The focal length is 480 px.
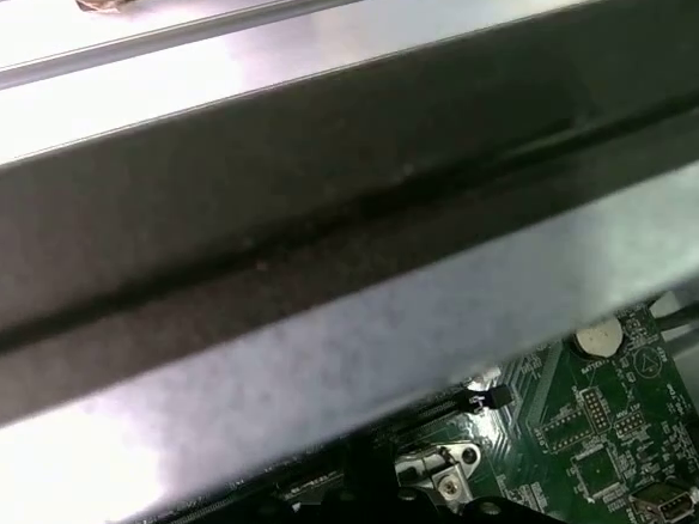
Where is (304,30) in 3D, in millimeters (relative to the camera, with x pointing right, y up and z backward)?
(-21, 106, -220)

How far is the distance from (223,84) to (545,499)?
0.702 ft

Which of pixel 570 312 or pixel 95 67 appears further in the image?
pixel 95 67

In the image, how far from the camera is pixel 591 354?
0.184m

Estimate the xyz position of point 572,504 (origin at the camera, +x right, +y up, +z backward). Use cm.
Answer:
(8.4, -9.2, -17.7)

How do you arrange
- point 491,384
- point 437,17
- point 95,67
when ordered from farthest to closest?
point 437,17
point 95,67
point 491,384

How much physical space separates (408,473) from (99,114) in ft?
0.620

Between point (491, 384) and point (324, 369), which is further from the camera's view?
point (491, 384)

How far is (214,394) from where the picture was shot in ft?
0.077

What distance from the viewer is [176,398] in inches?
0.91

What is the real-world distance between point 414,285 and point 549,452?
0.605ft

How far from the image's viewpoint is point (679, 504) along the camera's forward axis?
0.556ft

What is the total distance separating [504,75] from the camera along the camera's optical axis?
0.092 feet

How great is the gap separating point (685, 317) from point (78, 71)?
29.1 centimetres

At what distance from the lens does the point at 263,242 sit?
25 millimetres

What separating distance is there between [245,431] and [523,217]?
0.75 inches

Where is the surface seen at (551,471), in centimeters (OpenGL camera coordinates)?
(7.7, -8.0, -17.8)

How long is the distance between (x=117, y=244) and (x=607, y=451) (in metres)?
0.209

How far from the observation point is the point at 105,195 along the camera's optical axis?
0.074 feet

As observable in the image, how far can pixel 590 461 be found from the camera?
18.1 centimetres

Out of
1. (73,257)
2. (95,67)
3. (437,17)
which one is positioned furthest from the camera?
(437,17)

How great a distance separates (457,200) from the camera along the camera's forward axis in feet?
0.087

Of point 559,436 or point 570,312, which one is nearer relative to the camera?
point 570,312
